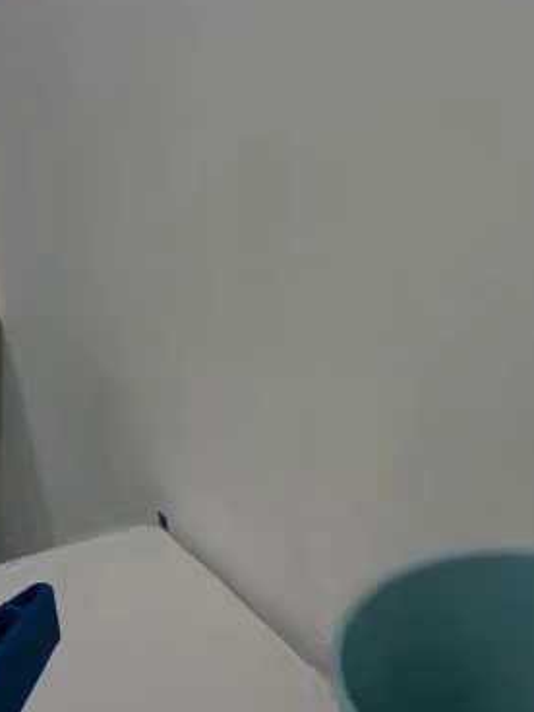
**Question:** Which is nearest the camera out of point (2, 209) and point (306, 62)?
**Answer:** That's point (306, 62).

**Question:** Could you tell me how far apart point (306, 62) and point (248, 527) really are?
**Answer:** My estimate is 0.417 meters.

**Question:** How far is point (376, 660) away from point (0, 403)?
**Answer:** Somewhere around 1.465 meters.

